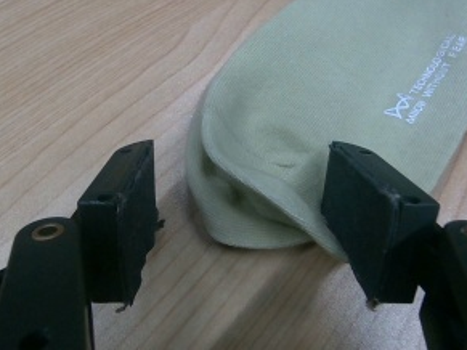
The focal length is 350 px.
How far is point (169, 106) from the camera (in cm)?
12.9
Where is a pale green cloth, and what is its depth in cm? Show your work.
Location: (363, 71)
Opposite edges: (262, 28), (456, 147)
Span in the image = sqrt((456 - 262)^2 + (147 - 28)^2) = 228 px
Actual span ≈ 7.6 cm
Depth = focal length * actual span / span in the image = 350 * 7.6 / 228 = 11.7 cm
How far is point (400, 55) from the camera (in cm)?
12.2
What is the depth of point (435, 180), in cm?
10.9
